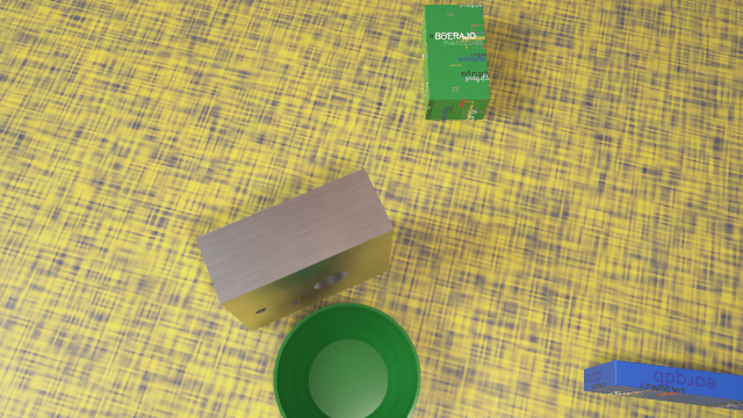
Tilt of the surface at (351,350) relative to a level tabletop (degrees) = 0
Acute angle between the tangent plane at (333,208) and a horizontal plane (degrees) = 0
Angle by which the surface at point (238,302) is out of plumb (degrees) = 1
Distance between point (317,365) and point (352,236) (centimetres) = 15.1
